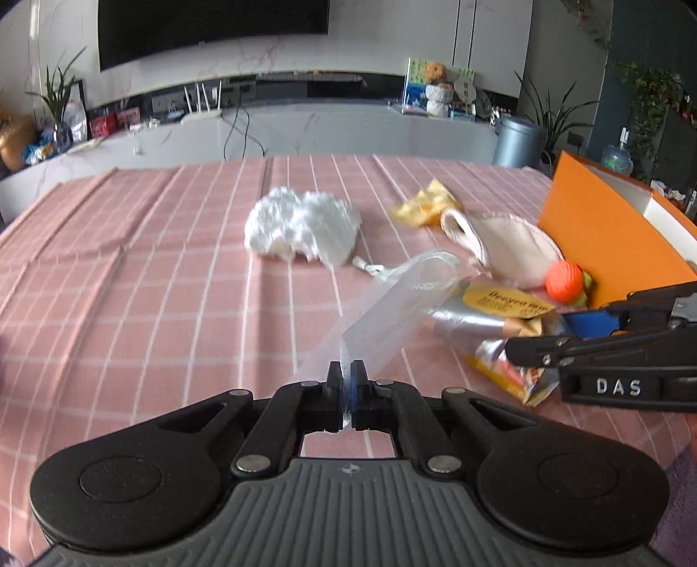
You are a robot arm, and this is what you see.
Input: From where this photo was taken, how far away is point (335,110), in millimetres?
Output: That's 1327 mm.
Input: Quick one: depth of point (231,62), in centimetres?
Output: I'd say 124.6 cm.
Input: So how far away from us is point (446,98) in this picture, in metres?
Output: 1.384 m from the camera.
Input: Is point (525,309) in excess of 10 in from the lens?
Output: nope
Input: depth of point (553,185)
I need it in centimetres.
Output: That's 34.2 cm.
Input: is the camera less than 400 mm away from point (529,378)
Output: yep
